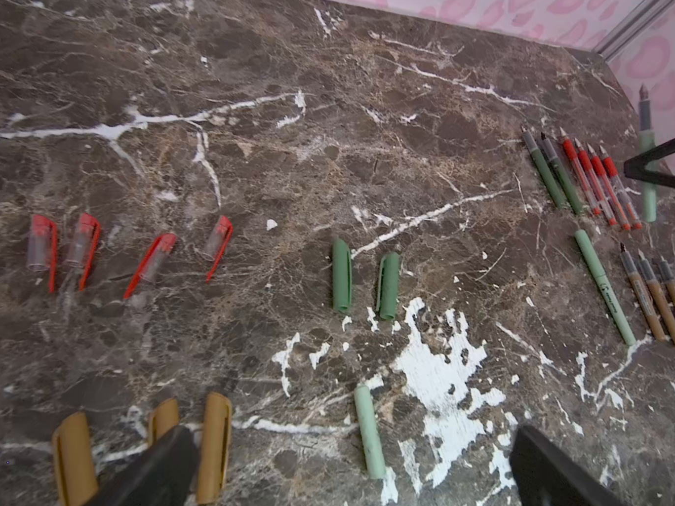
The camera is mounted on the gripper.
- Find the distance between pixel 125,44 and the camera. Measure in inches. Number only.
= 12.2
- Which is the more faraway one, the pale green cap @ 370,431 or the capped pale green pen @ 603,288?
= capped pale green pen
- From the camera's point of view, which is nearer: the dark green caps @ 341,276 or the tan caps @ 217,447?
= tan caps
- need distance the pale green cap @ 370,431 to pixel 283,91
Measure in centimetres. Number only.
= 30.9
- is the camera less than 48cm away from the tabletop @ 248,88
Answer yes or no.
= Yes
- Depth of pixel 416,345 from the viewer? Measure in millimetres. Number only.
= 294
